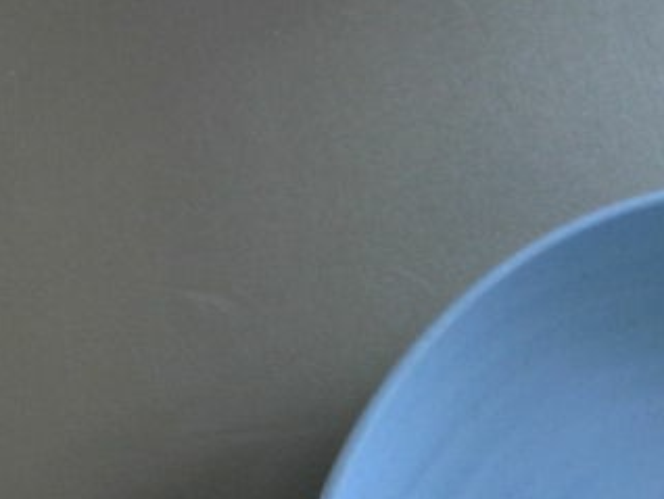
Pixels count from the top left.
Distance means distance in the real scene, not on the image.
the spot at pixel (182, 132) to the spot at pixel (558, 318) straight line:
3 inches.
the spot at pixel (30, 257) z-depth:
7 inches.
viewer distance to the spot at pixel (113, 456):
7 inches.
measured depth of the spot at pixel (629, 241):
7 inches.
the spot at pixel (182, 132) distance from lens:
8 inches.
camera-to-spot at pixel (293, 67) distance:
8 inches.
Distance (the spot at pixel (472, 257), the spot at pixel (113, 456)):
3 inches.
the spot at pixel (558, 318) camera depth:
7 inches.
